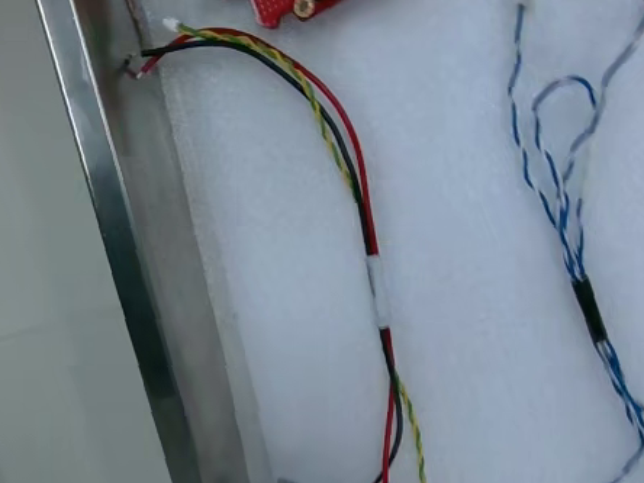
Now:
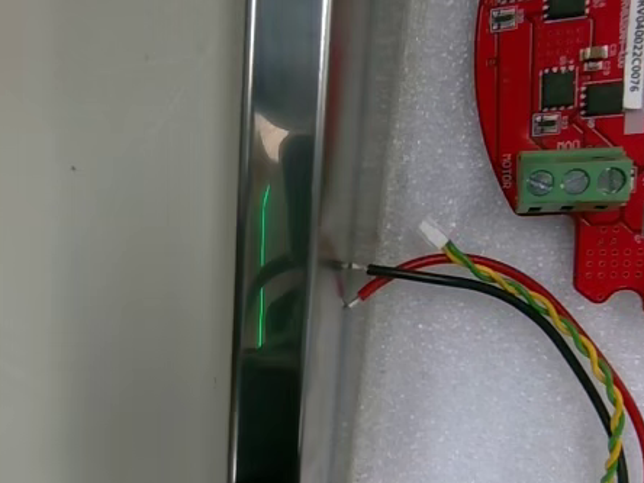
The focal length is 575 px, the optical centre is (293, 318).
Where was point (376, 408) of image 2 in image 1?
[188, 141]
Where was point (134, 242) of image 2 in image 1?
[39, 97]
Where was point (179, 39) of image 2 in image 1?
out of view
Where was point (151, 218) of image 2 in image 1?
[44, 79]
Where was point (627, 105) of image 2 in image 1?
out of view
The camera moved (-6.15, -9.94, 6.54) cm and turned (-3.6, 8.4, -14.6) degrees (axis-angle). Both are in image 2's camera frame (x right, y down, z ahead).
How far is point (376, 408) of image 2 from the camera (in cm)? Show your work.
In image 1: (188, 141)
Lens distortion: small
With the camera's turn undone = (188, 141) rotated by (3.6, -8.4, 14.6) degrees = (152, 61)
Disparity in y = 61 - 408 = -347 px
Pixels from centre = 61 - 318 = -257 px
Depth = (focal length · move down - pixels from centre · move ahead) / disparity = (575 · (-9.94) - (-257) · 6.54) / (-347) = (-5715.5 - (-1680.78)) / (-347) = -4034.72 / (-347) = 11.6 cm
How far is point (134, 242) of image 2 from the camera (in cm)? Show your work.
In image 1: (39, 97)
Lens distortion: small
With the camera's turn undone = (39, 97) rotated by (3.6, -8.4, 14.6) degrees = (0, -39)
Disparity in y = -39 - 242 = -281 px
Pixels from centre = -39 - 318 = -357 px
Depth = (focal length · move down - pixels from centre · move ahead) / disparity = (575 · (-9.94) - (-357) · 6.54) / (-281) = (-5715.5 - (-2334.78)) / (-281) = -3380.72 / (-281) = 12.0 cm
